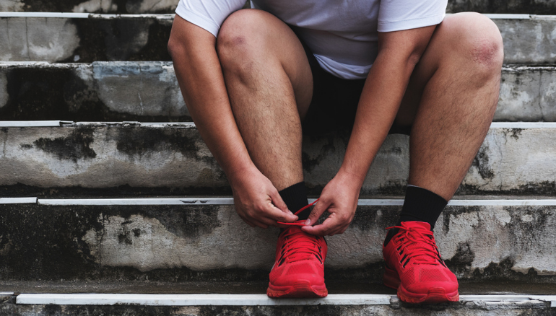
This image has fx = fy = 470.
Input: In the actual world, the black sock at pixel <419, 208> is how far from the metal strip on step at pixel <192, 299>?
Output: 0.482 m.
Input: Quick check: the red running shoe at pixel <298, 265> wider than 0.06 m? Write 1 for yes and 0 for no.
Output: 1
Input: Range to the black sock at pixel <419, 208>?
Output: 0.951 m.
Input: depth of the red sneaker at pixel <418, 266>
Output: 0.869 m.
Input: To pick up the black sock at pixel <419, 208>, how wide is it across?
Output: 0.097 m.
Input: Is the red sneaker at pixel <418, 266>'s width bigger than 0.2 m? Write 1 for yes and 0 for no.
Output: 0
Input: Where along the depth axis is the red running shoe at pixel <298, 265>, counting from the camera?
Output: 0.861 m.
